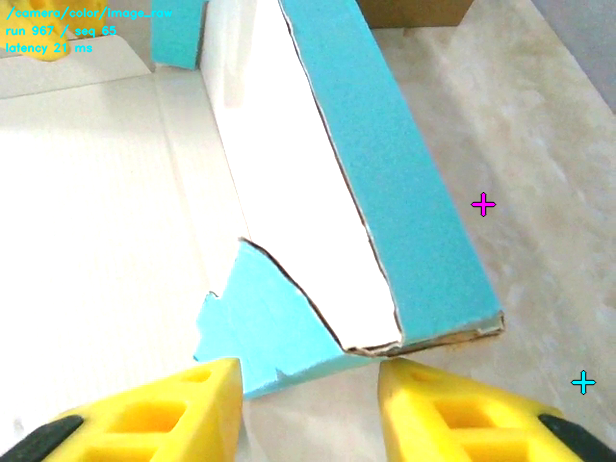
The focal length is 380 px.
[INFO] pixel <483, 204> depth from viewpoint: 22.4cm
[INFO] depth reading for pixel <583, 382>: 19.3cm
